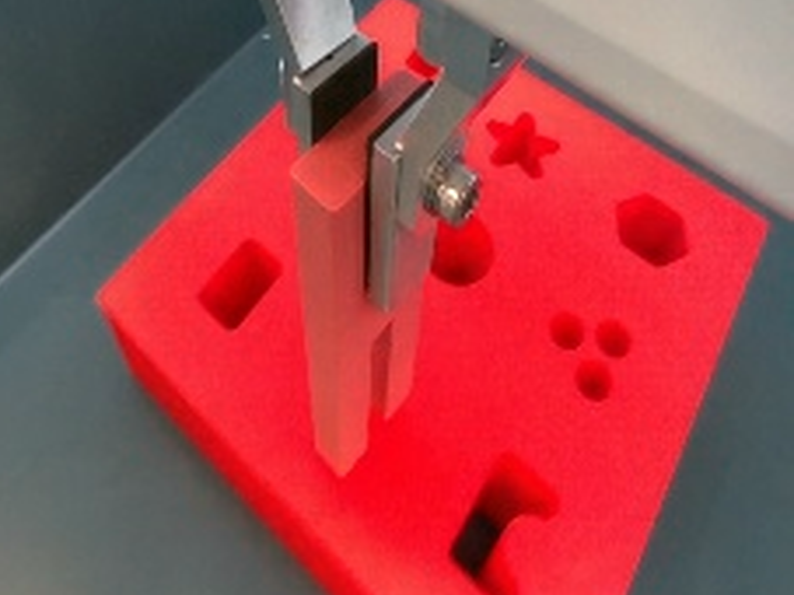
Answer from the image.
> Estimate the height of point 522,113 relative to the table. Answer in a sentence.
It's 50 mm up.
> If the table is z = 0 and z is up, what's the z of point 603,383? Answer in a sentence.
Its height is 46 mm.
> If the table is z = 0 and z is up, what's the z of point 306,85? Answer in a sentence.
It's 167 mm up.
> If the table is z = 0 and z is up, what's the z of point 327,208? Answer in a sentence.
It's 157 mm up.
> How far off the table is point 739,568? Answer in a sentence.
It's 0 mm up.
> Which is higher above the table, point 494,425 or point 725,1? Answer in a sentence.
It's point 725,1.
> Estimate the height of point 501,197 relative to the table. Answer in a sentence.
Its height is 50 mm.
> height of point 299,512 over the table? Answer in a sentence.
It's 50 mm up.
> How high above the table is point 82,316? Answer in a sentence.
It's 0 mm up.
